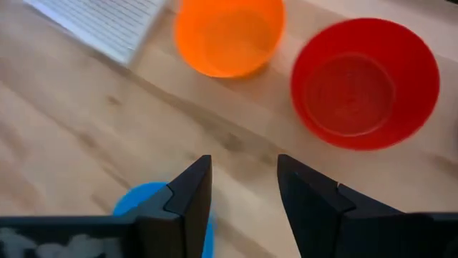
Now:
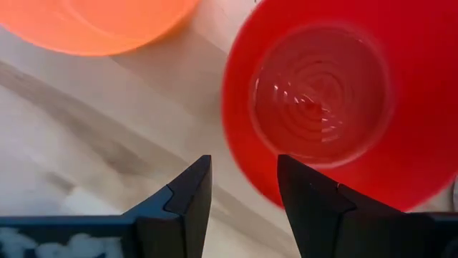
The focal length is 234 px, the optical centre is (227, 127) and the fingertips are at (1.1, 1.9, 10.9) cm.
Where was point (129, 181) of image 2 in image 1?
[236, 156]
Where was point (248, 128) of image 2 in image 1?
[306, 114]
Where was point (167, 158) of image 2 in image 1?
[258, 140]
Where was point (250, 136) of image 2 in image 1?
[308, 117]
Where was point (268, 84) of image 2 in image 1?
[317, 90]
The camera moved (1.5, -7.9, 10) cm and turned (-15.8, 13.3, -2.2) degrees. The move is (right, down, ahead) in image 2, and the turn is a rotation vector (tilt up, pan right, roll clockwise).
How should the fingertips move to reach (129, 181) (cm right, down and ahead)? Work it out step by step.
In image 1: (236, 156)
Lens distortion: small
Corrected for the turn = (236, 156) rotated by (15.8, -13.3, 2.2) degrees = (181, 90)
Shift in y = 90 − 181 = -91 px
Pixels from centre = 90 − 127 = -37 px
Depth = (focal length × move down − pixels from centre × move ahead) / shift = (234 × (-7.9) − (-37) × 10) / (-91) = (-1848.6 − (-370)) / (-91) = -1478.6 / (-91) = 16.2 cm
Right of the camera = (x − centre x) × depth / focal length = (129 − 227) × 16.2 / 234 = -6.8 cm
Down from the camera = (y − centre y) × depth / focal length = (181 − 127) × 16.2 / 234 = 3.7 cm
From the fingertips = (right, down, depth) − fingertips = (-6.8, 3.7, 16.2) − (1.1, 1.9, 10.9) = (-7.9, 1.8, 5.3) cm
Is that point where the fingertips would close? no
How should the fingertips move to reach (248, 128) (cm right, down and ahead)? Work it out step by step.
In image 1: (306, 114)
Lens distortion: small
Corrected for the turn = (306, 114) rotated by (15.8, -13.3, 2.2) degrees = (253, 51)
Shift in y = 51 − 128 = -77 px
Pixels from centre = 51 − 127 = -76 px
Depth = (focal length × move down − pixels from centre × move ahead) / shift = (234 × (-7.9) − (-76) × 10) / (-77) = (-1848.6 − (-760)) / (-77) = -1088.6 / (-77) = 14.1 cm
Right of the camera = (x − centre x) × depth / focal length = (248 − 227) × 14.1 / 234 = 1.3 cm
Down from the camera = (y − centre y) × depth / focal length = (128 − 127) × 14.1 / 234 = 0.1 cm
From the fingertips = (right, down, depth) − fingertips = (1.3, 0.1, 14.1) − (1.1, 1.9, 10.9) = (0.2, -1.8, 3.2) cm
Is that point where the fingertips would close? no
